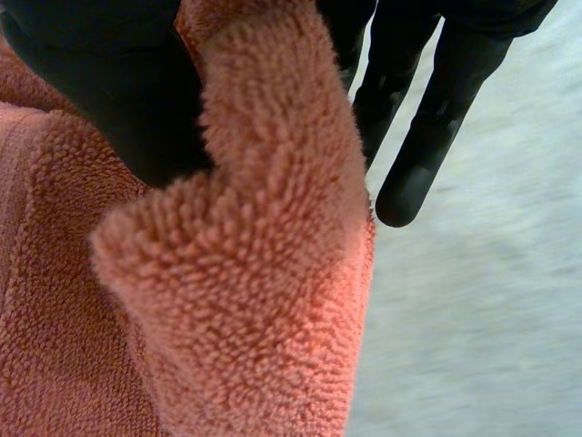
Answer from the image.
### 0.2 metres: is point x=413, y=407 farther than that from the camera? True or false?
True

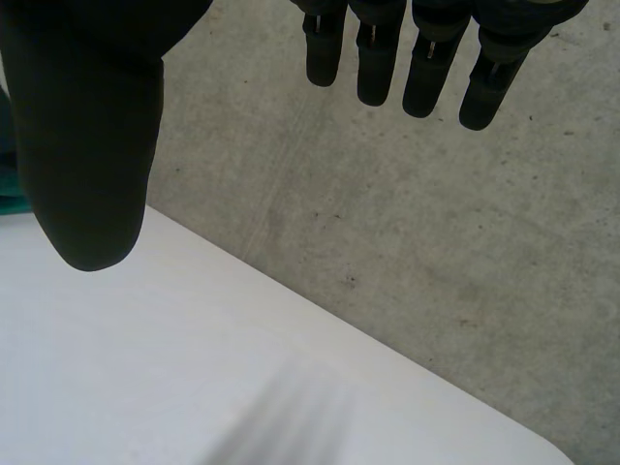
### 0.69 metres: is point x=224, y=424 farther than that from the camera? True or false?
False

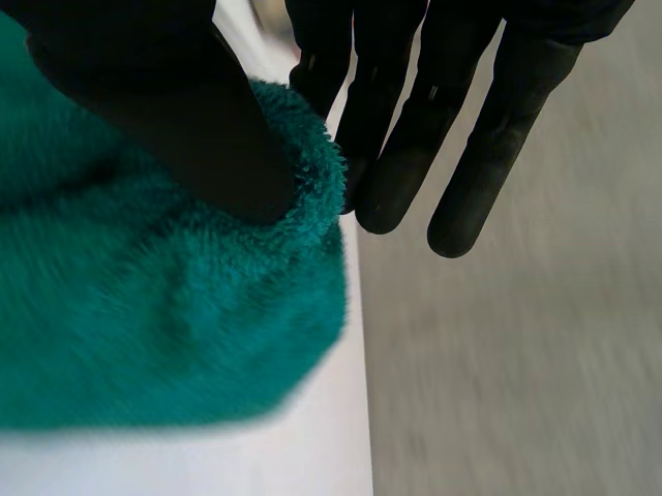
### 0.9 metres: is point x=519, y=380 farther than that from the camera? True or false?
False

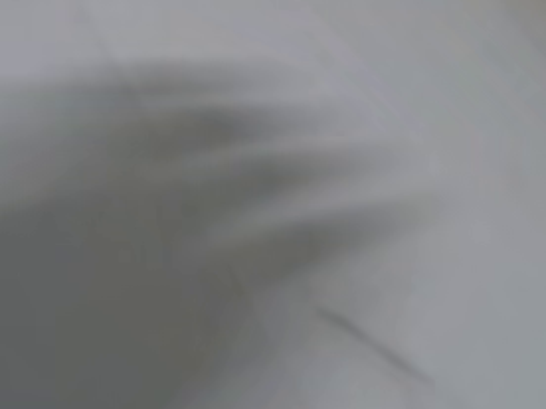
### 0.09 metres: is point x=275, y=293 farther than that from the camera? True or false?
True

